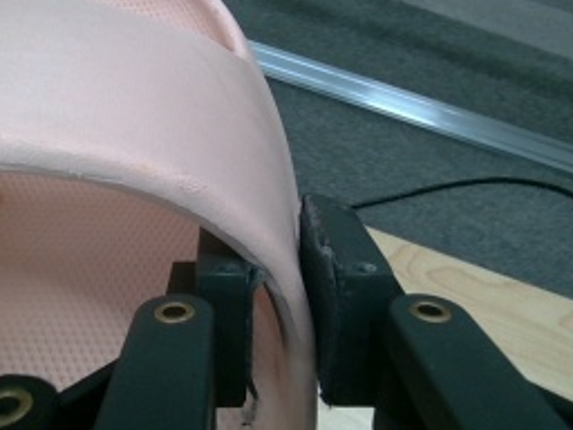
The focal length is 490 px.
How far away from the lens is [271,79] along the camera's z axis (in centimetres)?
122.6

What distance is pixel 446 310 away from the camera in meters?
0.075

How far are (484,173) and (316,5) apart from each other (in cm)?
62.9

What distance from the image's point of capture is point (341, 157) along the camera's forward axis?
1.159 m

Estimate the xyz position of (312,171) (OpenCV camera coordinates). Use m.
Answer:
(0.056, -0.100, 1.133)

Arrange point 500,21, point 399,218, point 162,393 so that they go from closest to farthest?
point 162,393 → point 399,218 → point 500,21

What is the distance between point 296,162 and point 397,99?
318 mm

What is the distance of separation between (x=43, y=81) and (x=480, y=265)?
112.3cm

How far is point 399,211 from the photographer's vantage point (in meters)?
1.120

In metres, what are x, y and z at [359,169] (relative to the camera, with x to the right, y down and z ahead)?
(0.165, -0.106, 1.152)

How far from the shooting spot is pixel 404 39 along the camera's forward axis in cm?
133.4

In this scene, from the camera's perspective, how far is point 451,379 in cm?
6.0

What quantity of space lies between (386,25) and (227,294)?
140.1 cm

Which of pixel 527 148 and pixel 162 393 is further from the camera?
pixel 527 148

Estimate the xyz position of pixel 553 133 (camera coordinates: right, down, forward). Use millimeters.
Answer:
(656, -203, 1273)

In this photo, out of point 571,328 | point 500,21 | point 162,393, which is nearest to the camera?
point 162,393

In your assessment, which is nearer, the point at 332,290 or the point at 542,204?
the point at 332,290

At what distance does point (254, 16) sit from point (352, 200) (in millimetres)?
582

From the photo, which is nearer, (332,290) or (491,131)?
(332,290)

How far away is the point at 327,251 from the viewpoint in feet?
0.275

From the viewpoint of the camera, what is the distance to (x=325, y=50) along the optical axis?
1280mm

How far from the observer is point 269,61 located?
1.229 metres

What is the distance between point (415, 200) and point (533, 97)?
46.8cm
